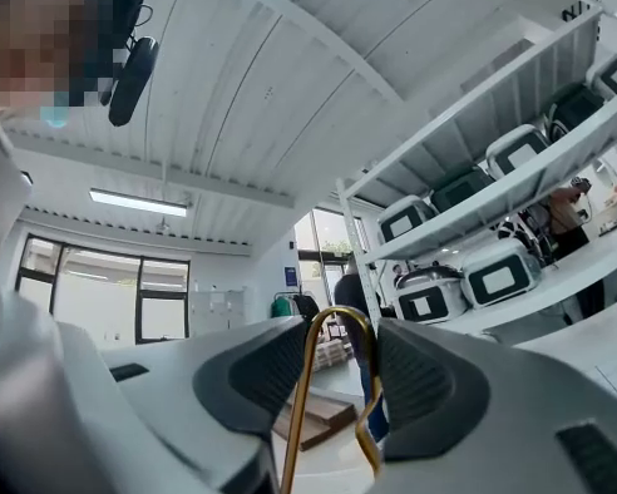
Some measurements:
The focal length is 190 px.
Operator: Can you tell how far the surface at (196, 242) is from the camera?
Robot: 323.7 centimetres.
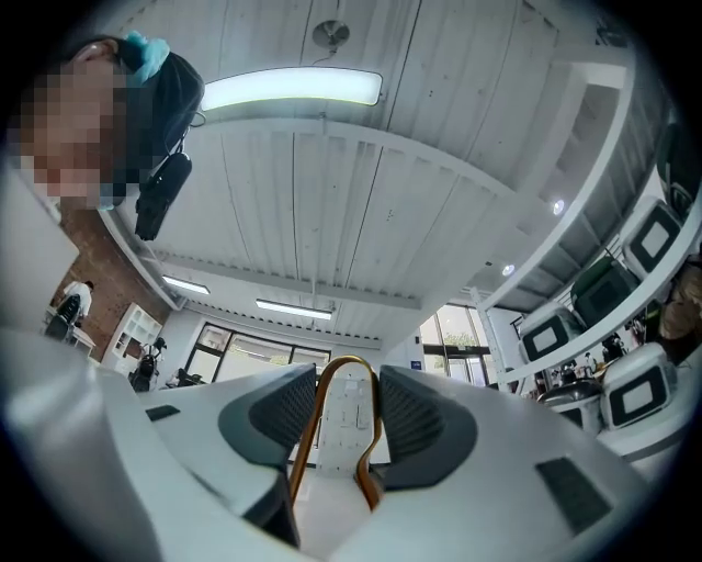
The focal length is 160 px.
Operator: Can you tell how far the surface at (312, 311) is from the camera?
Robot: 219.2 centimetres.
